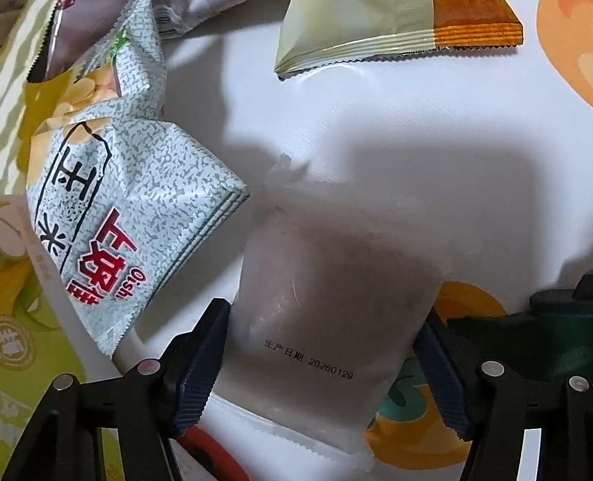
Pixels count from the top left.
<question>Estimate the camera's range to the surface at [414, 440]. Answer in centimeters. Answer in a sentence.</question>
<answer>The depth of the surface at [414, 440] is 12.0 cm.</answer>
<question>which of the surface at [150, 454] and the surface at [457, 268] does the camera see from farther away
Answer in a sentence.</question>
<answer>Of the surface at [150, 454] and the surface at [457, 268], the more distant from the viewpoint is the surface at [457, 268].</answer>
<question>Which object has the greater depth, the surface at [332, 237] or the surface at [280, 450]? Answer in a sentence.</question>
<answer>Out of the surface at [332, 237] and the surface at [280, 450], the one further from the camera is the surface at [280, 450].</answer>
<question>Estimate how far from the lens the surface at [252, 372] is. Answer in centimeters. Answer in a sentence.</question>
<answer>The range from the camera to the surface at [252, 372] is 10.8 cm.</answer>
